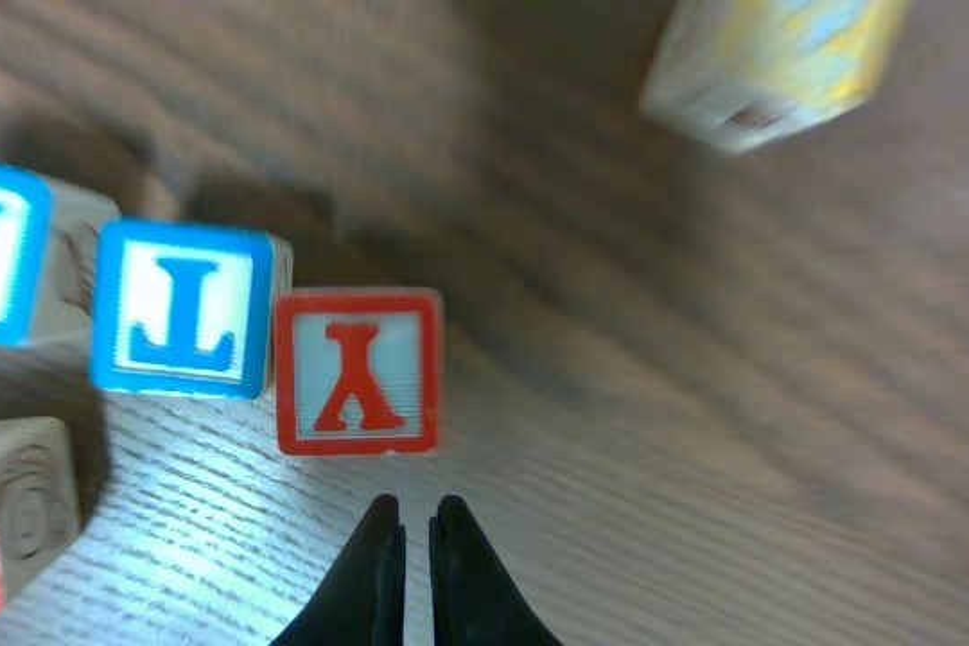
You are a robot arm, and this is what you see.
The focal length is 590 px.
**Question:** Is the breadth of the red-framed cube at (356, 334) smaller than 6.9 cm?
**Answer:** Yep.

